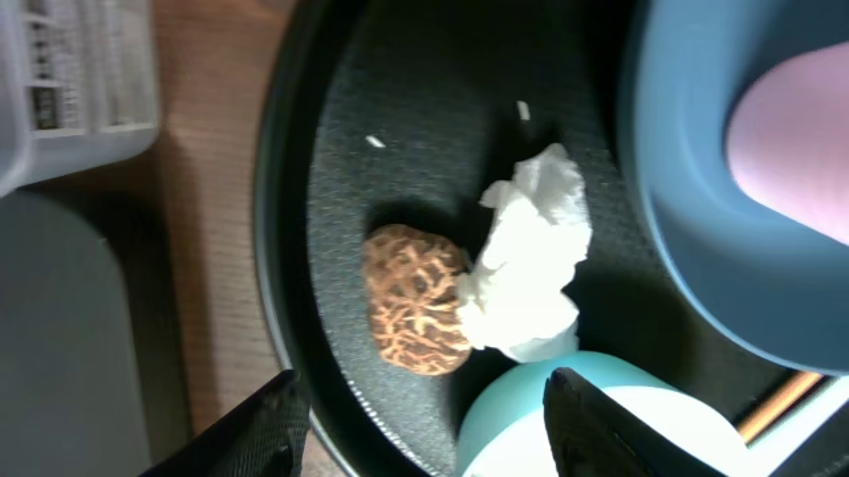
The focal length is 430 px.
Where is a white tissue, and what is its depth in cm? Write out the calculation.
Position in the image: (518, 313)
Opposite edges: (512, 357), (537, 155)
Size in the image = √((537 − 512)² + (357 − 155)²) = 204 px
True size ≈ 7.4 cm
Distance from the camera = focal length × true size ÷ size in the image = 430 × 7.4 ÷ 204 = 15.6 cm
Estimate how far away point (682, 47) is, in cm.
15.4
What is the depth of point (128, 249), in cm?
13.4
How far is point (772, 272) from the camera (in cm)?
17.7
